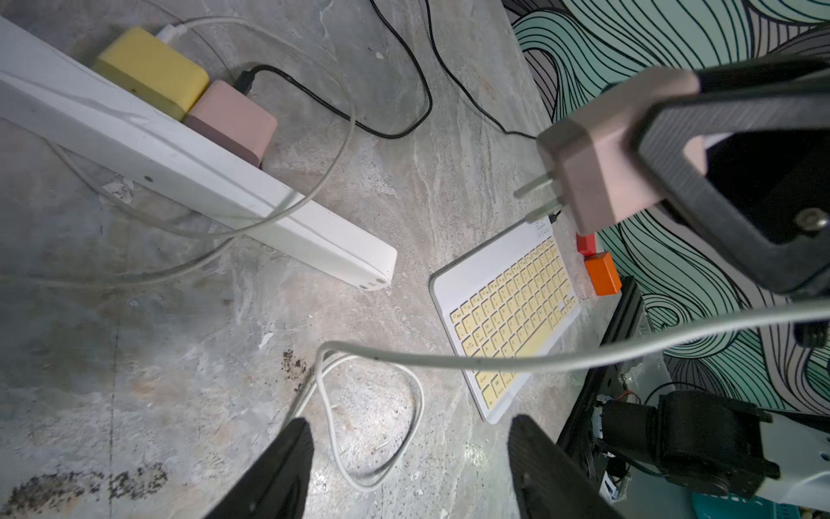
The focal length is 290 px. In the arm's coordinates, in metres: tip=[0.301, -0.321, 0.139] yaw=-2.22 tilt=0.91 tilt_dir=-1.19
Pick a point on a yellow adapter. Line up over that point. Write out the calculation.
Yellow adapter: at (139, 62)
Where the gripper would land: (303, 388)
Error right in the picture ~ -0.112 m
Error up in the picture ~ 0.166 m
Picture right, in the arm's axes = (cos(yaw), sin(yaw)) = (cos(-2.22), sin(-2.22)) = (-0.605, -0.797)
Picture up, in the arm's axes = (-sin(yaw), cos(yaw)) = (0.797, -0.605)
Move = error right * picture right + error up * picture up = -0.112 * (-0.605, -0.797) + 0.166 * (0.797, -0.605) = (0.200, -0.011) m
Target = tip + move = (0.301, -0.321) + (0.200, -0.011) = (0.501, -0.332) m
Distance to move = sqrt(0.200**2 + (-0.011)**2) = 0.200 m
Lined up already (within 0.02 m)? 0.200 >= 0.02, so no
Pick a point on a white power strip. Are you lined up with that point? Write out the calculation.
White power strip: at (321, 244)
Where the gripper would land: (303, 388)
Error right in the picture ~ -0.009 m, ignoring height (the point only appears right of the landing spot because of the viewpoint)
Error up in the picture ~ 0.083 m
Picture right, in the arm's axes = (cos(yaw), sin(yaw)) = (cos(-2.22), sin(-2.22)) = (-0.605, -0.797)
Picture up, in the arm's axes = (-sin(yaw), cos(yaw)) = (0.797, -0.605)
Move = error right * picture right + error up * picture up = -0.009 * (-0.605, -0.797) + 0.083 * (0.797, -0.605) = (0.072, -0.043) m
Target = tip + move = (0.301, -0.321) + (0.072, -0.043) = (0.373, -0.364) m
Distance to move = sqrt(0.072**2 + (-0.043)**2) = 0.084 m
Lined up (within 0.02 m)? 0.084 >= 0.02, so no
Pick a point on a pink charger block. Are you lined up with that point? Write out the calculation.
Pink charger block: at (223, 116)
Where the gripper would land: (303, 388)
Error right in the picture ~ -0.071 m
Error up in the picture ~ 0.152 m
Picture right, in the arm's axes = (cos(yaw), sin(yaw)) = (cos(-2.22), sin(-2.22)) = (-0.605, -0.797)
Picture up, in the arm's axes = (-sin(yaw), cos(yaw)) = (0.797, -0.605)
Move = error right * picture right + error up * picture up = -0.071 * (-0.605, -0.797) + 0.152 * (0.797, -0.605) = (0.164, -0.035) m
Target = tip + move = (0.301, -0.321) + (0.164, -0.035) = (0.465, -0.356) m
Distance to move = sqrt(0.164**2 + (-0.035)**2) = 0.168 m
Lined up (within 0.02 m)? 0.168 >= 0.02, so no
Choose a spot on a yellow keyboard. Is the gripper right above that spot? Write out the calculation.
Yellow keyboard: at (505, 321)
Where the gripper would land: (303, 388)
Error right in the picture ~ 0.216 m
Error up in the picture ~ 0.053 m
Picture right, in the arm's axes = (cos(yaw), sin(yaw)) = (cos(-2.22), sin(-2.22)) = (-0.605, -0.797)
Picture up, in the arm's axes = (-sin(yaw), cos(yaw)) = (0.797, -0.605)
Move = error right * picture right + error up * picture up = 0.216 * (-0.605, -0.797) + 0.053 * (0.797, -0.605) = (-0.088, -0.204) m
Target = tip + move = (0.301, -0.321) + (-0.088, -0.204) = (0.213, -0.525) m
Distance to move = sqrt((-0.088)**2 + (-0.204)**2) = 0.222 m
Lined up (within 0.02 m)? 0.222 >= 0.02, so no
